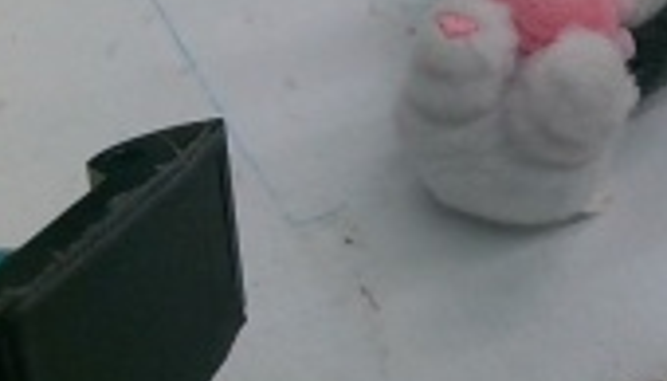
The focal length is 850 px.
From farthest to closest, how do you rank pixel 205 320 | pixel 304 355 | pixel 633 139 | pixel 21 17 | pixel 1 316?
pixel 21 17 > pixel 633 139 > pixel 304 355 > pixel 205 320 > pixel 1 316

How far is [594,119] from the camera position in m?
0.16

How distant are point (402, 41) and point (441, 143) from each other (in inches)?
2.98

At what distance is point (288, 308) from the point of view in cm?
19.0

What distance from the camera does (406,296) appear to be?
0.19 metres

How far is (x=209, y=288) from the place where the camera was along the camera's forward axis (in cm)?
9.3

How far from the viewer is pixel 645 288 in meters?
0.19

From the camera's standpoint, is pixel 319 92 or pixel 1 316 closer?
pixel 1 316

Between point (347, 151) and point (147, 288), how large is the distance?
140mm

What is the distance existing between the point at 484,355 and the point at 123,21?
0.14 m

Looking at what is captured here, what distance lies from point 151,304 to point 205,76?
15.8 centimetres

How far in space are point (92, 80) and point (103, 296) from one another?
0.551 ft

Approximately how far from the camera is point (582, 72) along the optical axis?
16.1cm

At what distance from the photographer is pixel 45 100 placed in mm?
229

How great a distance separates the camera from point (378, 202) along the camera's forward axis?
0.21 metres

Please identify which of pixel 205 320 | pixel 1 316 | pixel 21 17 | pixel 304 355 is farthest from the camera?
pixel 21 17

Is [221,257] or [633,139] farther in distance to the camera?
[633,139]

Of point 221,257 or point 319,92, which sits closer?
point 221,257

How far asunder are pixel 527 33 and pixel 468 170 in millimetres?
31

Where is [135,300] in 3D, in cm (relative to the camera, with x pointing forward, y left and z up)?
(8.0, 1.6, -0.9)

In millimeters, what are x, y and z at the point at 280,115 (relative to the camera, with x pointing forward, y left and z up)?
(225, 13, 19)

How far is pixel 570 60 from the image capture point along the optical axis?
0.532ft

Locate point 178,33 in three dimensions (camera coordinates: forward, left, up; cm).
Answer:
(24.5, 4.1, 4.3)
